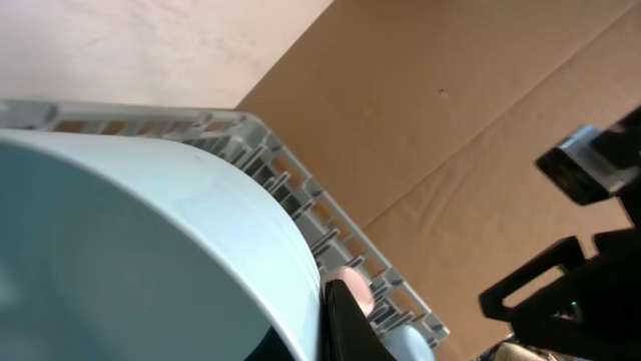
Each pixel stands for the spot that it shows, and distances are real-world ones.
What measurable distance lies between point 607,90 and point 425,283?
536 millimetres

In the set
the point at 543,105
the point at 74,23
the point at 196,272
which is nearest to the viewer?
the point at 196,272

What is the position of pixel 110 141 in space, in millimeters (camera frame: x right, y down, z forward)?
(-53, -10, 80)

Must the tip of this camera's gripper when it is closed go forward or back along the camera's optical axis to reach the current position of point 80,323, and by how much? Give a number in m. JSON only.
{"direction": "forward", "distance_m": 0.027}

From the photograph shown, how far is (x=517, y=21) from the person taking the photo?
618mm

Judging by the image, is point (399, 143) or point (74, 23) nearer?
point (74, 23)

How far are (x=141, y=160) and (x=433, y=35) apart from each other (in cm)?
69.9

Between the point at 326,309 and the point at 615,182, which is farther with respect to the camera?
the point at 615,182

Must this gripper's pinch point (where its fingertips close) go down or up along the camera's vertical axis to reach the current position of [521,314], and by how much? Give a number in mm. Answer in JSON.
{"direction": "down", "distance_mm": 33}

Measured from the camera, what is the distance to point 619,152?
17.9cm

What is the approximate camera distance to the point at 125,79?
39.8 centimetres

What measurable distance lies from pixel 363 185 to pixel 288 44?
35.1 cm

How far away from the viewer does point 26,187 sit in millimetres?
97

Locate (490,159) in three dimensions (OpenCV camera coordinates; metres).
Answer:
(0.355, -0.044, 0.686)

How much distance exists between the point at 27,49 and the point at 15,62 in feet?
0.051

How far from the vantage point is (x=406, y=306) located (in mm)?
527

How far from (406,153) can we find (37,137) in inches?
27.51

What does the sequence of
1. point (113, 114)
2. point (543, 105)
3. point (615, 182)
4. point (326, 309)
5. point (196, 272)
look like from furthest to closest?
1. point (543, 105)
2. point (113, 114)
3. point (615, 182)
4. point (196, 272)
5. point (326, 309)

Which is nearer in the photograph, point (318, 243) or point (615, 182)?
point (615, 182)

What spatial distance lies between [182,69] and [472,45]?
21.31 inches

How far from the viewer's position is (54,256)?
0.115 meters

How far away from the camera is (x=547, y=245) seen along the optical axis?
0.696 metres

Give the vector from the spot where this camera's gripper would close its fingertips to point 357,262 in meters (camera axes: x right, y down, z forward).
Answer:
(0.051, 0.084, 0.378)

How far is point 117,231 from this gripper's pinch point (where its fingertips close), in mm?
79

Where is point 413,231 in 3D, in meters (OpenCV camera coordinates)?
(0.210, 0.117, 0.756)

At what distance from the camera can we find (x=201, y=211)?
0.073 m

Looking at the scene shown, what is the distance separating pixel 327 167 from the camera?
763 millimetres
